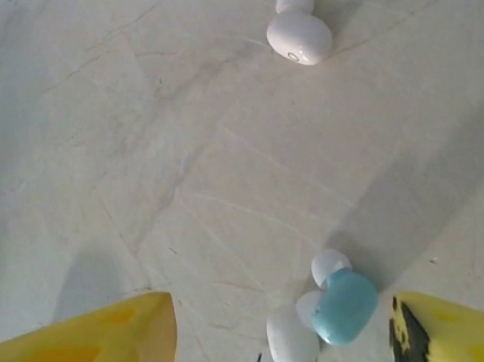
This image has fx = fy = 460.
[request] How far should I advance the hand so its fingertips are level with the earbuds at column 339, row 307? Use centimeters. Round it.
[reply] About 3 cm
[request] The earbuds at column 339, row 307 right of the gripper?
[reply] Yes
